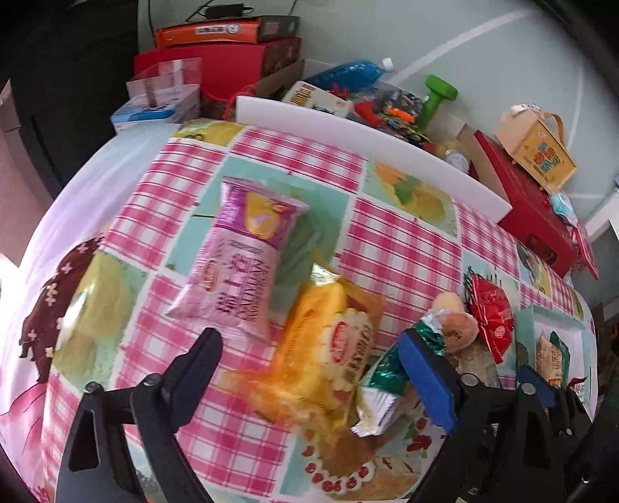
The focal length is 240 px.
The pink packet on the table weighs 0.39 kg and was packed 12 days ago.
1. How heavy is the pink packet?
It weighs 0.39 kg.
2. Find the distance between point column 174, row 154 and the camera. Give it in centimetres. Reply in plain English.
I'd say 18.3 cm.
3. Quick one: depth of point column 346, row 115? Give it in centimetres. Reply in plain English.
The depth is 32.4 cm.
4. How far off is the round peach-coloured snack at pixel column 457, row 325 from point column 323, row 417? Give it in centimetres. Reply in plain English.
Around 11.3 cm, point to point.
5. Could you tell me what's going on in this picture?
A black two-fingered gripper is reaching over a table with a checked, fruit-patterned cloth, where several wrapped snacks lie in front of a white barrier with assorted clutter behind it.
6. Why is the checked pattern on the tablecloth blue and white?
It isn't blue; the checks are pinkish-red and white.
7. What depth would a depth sensor at the camera report for the round peach-coloured snack at pixel column 457, row 325? Give it in centimetres. Reply in plain English.
14.2 cm.
